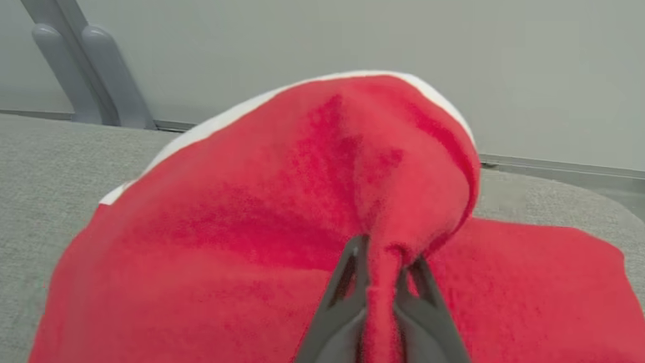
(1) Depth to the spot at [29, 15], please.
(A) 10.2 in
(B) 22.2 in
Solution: B
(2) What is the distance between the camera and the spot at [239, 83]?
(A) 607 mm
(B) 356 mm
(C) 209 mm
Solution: A
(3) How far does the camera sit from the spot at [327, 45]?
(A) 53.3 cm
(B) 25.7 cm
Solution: A
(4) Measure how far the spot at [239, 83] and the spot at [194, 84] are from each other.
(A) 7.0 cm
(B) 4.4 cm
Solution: A
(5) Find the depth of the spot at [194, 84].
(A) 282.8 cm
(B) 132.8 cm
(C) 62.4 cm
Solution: C
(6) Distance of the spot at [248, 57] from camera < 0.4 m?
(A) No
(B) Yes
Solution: A
